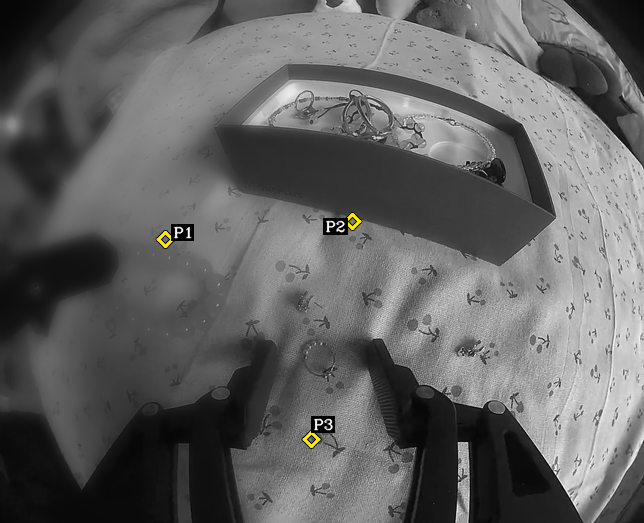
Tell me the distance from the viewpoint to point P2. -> 14 cm
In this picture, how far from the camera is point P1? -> 14 cm
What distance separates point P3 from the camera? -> 10 cm
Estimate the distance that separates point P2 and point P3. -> 12 cm
